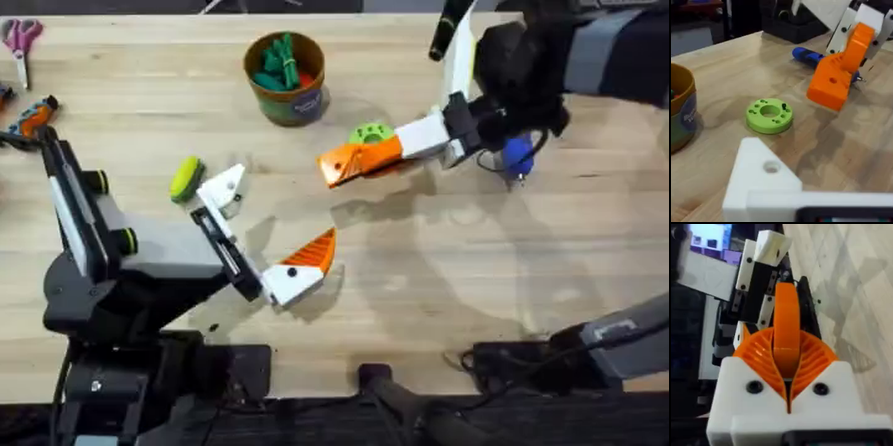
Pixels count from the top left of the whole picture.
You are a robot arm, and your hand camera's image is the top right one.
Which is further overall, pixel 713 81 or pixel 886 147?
pixel 713 81

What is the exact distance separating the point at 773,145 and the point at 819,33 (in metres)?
0.61

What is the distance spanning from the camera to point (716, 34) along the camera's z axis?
2.90 metres

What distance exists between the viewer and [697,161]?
0.35 metres

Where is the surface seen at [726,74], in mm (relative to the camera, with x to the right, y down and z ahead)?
(-136, -89, 568)

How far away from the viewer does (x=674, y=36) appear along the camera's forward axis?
1505mm

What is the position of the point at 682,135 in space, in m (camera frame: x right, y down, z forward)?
(-0.152, 0.038, 0.358)

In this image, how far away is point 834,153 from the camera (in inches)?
14.99

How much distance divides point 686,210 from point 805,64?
47.9 centimetres

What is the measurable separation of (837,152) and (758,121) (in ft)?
0.49

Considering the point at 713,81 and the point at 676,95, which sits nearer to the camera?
the point at 676,95

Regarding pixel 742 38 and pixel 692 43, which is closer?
pixel 742 38

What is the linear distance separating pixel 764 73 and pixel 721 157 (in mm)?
290

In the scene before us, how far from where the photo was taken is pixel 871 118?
0.46 metres

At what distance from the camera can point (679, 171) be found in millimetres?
338

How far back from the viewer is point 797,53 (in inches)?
25.24

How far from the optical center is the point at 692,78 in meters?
0.35
